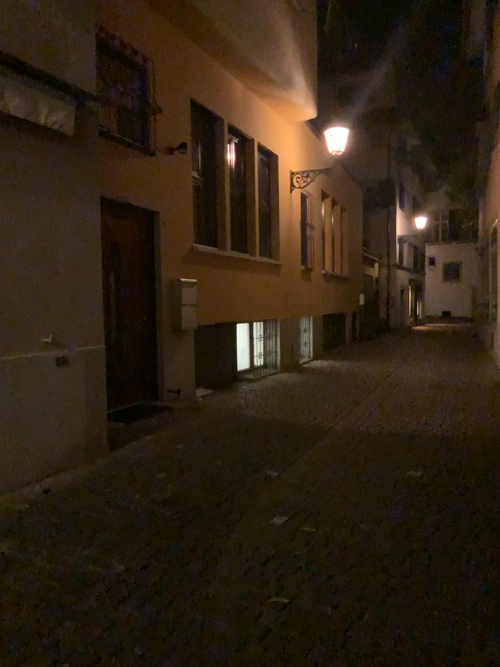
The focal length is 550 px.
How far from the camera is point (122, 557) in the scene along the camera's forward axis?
3.08m

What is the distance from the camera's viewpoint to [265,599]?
2688 millimetres

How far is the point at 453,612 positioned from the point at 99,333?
3.57 m

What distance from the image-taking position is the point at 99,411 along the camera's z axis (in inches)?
196

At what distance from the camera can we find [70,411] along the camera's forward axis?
181 inches

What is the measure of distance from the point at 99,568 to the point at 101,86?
4.00 metres

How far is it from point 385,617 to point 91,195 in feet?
12.8

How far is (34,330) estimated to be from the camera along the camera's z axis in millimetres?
4227

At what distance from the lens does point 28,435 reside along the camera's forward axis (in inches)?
165

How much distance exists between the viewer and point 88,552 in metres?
3.12

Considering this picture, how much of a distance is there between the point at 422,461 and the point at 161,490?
2.18 m

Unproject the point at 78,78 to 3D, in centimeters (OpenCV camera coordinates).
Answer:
(-141, -204, 455)

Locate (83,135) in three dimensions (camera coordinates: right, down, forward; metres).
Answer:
(-1.38, -1.59, 4.62)

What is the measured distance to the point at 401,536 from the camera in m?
3.29

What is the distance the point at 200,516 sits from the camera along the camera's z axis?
368 centimetres

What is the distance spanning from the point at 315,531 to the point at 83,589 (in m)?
1.41

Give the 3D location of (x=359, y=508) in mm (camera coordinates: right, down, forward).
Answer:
(750, 1235, 3754)

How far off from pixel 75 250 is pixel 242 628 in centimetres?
327
